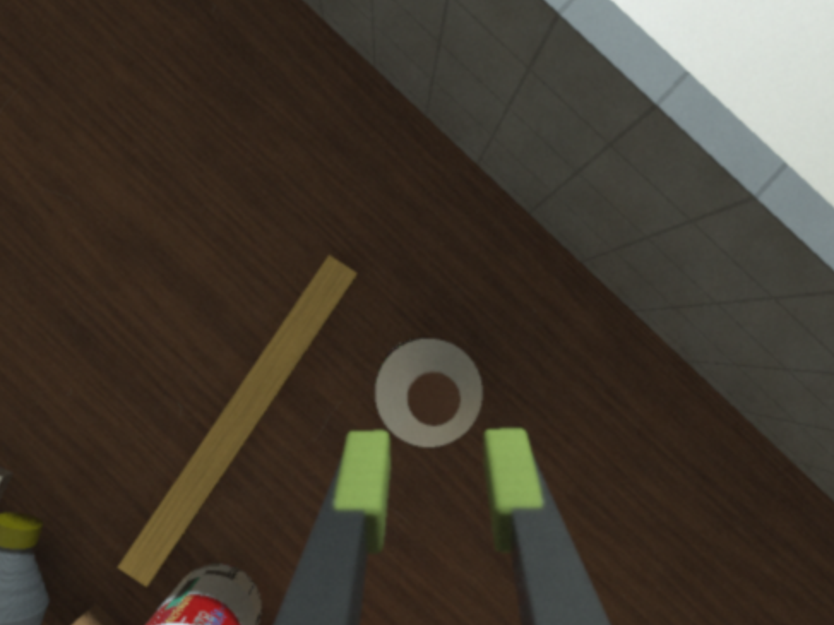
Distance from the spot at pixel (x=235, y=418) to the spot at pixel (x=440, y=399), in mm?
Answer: Approx. 190 mm
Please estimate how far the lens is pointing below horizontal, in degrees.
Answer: Approx. 87 degrees
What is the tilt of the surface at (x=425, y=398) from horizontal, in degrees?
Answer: Approx. 0 degrees
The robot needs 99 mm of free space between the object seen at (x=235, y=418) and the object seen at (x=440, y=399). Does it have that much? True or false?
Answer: False
